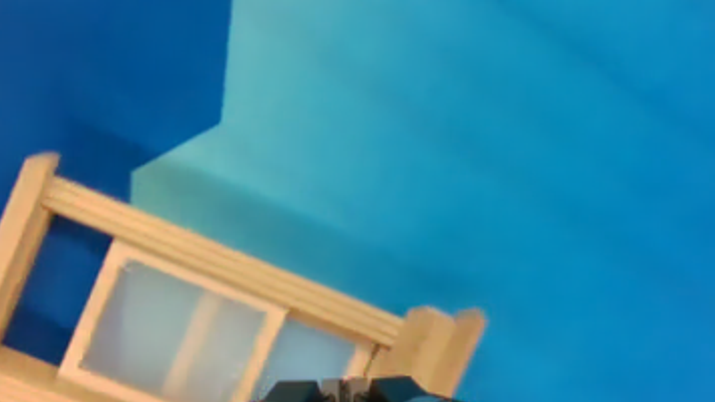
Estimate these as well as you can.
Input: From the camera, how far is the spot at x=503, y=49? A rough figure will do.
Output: 11 inches.
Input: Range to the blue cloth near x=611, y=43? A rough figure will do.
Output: 11 inches.
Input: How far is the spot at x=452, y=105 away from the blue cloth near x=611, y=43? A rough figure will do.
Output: 2 inches.
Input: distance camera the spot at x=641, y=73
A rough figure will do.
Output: 11 inches.
